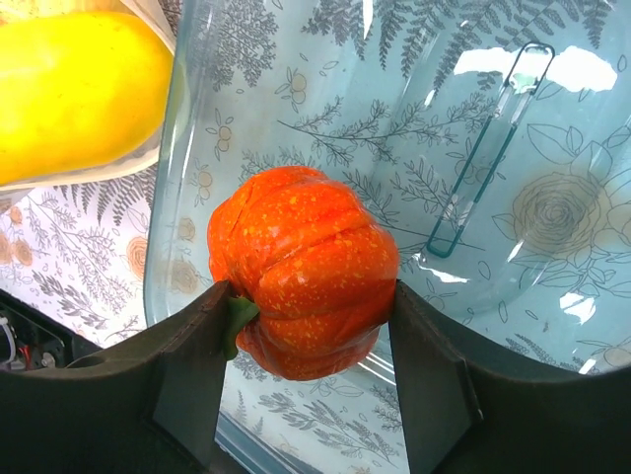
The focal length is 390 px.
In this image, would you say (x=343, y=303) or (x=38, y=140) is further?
(x=38, y=140)

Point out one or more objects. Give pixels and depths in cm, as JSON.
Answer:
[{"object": "yellow food", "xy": [74, 89], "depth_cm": 16.0}, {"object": "orange pumpkin", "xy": [301, 266], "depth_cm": 11.4}]

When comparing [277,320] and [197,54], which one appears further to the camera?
[197,54]

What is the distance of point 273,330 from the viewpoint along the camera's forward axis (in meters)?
0.123

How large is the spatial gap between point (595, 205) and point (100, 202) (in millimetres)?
342

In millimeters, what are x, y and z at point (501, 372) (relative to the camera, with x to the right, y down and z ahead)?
(31, 22, 65)

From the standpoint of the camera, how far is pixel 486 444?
6.5cm

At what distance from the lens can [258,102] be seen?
0.775 feet

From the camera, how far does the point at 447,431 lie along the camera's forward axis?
83 mm

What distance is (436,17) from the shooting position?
0.606 feet

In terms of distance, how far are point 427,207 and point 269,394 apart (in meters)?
0.186

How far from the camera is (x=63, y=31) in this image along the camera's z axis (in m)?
0.161

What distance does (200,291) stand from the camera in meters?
0.299

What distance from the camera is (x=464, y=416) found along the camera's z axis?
2.87 inches

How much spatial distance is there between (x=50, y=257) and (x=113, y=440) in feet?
1.262

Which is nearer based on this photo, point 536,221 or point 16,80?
point 16,80

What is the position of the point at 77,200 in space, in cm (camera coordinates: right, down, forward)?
(-20.8, -3.5, 33.4)
